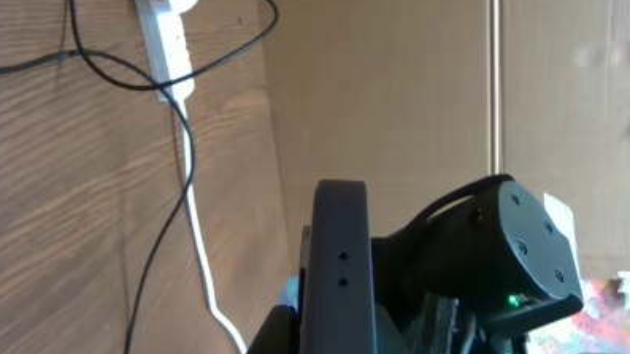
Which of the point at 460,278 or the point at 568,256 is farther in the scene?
the point at 568,256

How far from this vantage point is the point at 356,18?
0.930 metres

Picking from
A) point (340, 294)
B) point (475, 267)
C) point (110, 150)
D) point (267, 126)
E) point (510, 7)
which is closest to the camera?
point (340, 294)

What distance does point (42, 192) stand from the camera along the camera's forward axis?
42.3cm

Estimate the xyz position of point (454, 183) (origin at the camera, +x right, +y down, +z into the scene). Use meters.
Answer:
(0.269, 0.011, 0.998)

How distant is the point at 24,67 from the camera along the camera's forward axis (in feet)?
1.327

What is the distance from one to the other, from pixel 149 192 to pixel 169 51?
6.45 inches

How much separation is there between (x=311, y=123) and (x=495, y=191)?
800 millimetres

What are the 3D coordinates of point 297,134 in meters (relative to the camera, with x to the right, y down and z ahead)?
(-0.035, -0.087, 1.032)

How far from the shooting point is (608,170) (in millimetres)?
936

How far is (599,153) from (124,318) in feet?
2.729

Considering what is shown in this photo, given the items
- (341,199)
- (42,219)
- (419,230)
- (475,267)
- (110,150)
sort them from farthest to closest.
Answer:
(110,150) > (42,219) > (419,230) > (475,267) > (341,199)

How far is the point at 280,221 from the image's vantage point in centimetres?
106.5

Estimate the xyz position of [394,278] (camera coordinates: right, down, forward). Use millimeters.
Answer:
(38, 48, 250)

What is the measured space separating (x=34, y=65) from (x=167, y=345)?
35.4 cm

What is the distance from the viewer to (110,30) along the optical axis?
0.517 meters

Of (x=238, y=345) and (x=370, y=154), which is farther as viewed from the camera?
(x=370, y=154)

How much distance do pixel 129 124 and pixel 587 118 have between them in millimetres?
775

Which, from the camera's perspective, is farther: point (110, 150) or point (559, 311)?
point (110, 150)

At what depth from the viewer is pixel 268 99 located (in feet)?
3.344

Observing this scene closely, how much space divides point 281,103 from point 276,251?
293 mm

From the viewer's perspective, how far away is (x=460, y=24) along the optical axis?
0.898m

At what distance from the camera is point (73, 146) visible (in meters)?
0.463
